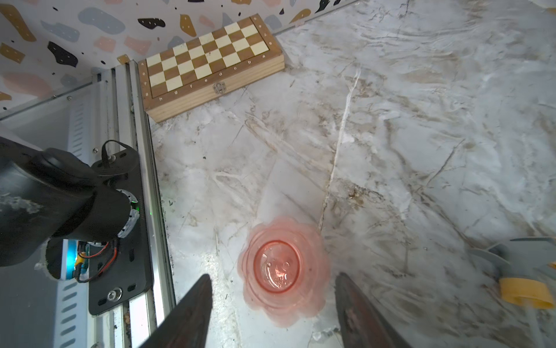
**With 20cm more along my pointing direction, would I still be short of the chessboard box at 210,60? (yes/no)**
yes

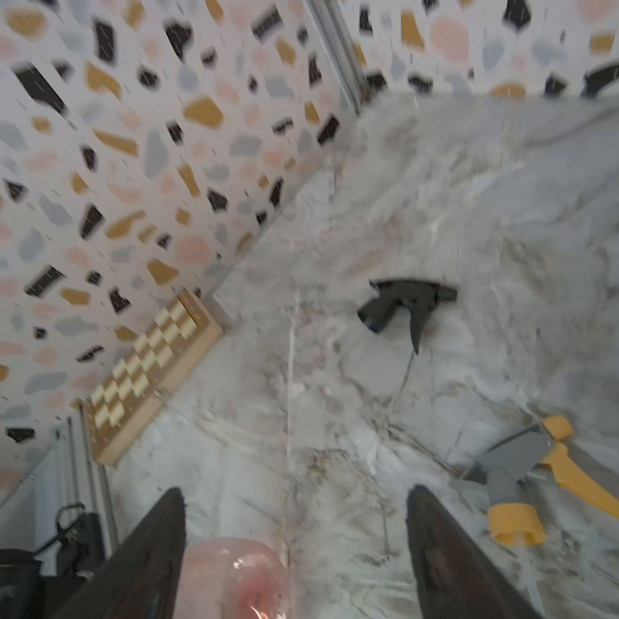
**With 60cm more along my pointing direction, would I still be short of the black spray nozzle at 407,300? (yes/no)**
no

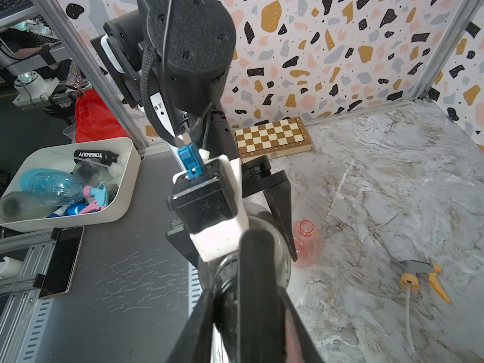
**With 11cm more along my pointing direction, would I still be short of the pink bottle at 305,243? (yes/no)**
yes

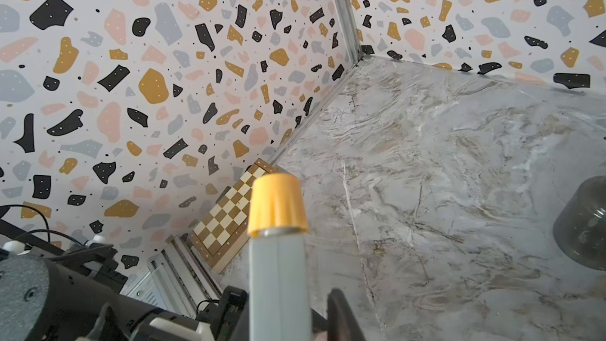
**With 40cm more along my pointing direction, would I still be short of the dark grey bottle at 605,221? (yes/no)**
no

